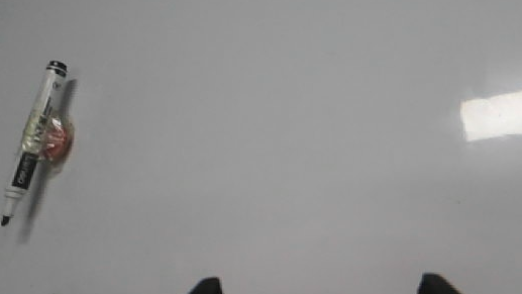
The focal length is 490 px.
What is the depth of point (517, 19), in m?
0.281
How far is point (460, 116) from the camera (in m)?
0.278
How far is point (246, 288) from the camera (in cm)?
30.2
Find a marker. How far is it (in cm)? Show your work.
Pixel: (48, 96)
Edges: (4, 225), (59, 62)
Size in the image = √((59 − 4)² + (225 − 62)²) = 172 px
Physical size ≈ 14.0 cm
Distance from the camera = focal length × physical size / size in the image = 490 × 14.0 / 172 = 39.9 cm
